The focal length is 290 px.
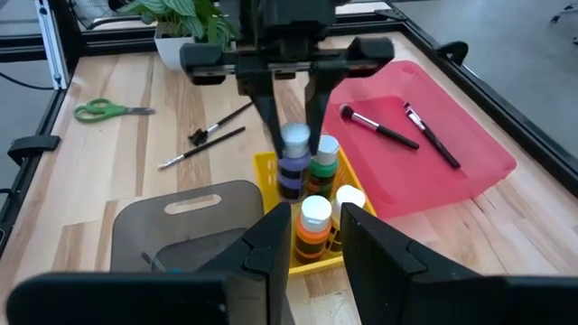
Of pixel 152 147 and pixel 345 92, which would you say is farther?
pixel 345 92

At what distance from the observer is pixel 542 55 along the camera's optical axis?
2.561 meters

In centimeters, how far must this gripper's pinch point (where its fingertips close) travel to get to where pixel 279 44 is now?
18.2

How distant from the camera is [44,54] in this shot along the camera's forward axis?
1.895ft

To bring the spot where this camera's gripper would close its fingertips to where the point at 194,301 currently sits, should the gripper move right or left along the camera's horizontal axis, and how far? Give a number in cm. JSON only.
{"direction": "left", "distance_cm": 2.2}

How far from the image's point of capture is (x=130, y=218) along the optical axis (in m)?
0.281

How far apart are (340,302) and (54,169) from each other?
1.362ft

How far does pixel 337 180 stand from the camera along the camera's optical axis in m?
0.380

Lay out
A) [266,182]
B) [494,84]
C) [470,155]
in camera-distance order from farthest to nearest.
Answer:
1. [494,84]
2. [470,155]
3. [266,182]

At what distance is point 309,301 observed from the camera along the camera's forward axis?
306 millimetres

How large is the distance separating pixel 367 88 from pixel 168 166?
1.170 feet

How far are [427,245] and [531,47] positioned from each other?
3.279 meters

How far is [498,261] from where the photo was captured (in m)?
0.345

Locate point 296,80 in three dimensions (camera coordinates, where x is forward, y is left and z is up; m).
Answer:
(0.572, -0.014, 0.160)

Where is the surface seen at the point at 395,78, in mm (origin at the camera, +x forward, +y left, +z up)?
(526, -190, 153)

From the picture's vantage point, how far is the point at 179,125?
47.4 centimetres

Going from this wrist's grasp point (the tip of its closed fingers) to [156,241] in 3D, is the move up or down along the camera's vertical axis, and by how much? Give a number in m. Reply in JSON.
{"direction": "down", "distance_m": 0.068}

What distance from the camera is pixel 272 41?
24.4cm

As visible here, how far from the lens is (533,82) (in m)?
2.286

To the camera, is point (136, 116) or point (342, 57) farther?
point (136, 116)

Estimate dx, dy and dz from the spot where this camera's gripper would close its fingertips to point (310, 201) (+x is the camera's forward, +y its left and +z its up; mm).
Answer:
(157, -8, -16)

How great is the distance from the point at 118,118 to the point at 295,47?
14.45 inches

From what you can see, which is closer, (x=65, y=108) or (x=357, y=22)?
(x=65, y=108)

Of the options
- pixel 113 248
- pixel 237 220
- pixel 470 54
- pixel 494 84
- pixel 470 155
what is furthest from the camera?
pixel 470 54

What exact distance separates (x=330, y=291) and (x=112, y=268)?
21.1cm

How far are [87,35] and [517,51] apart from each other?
10.642ft

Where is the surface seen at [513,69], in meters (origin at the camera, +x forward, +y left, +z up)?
(2.407, -1.851, 0.779)
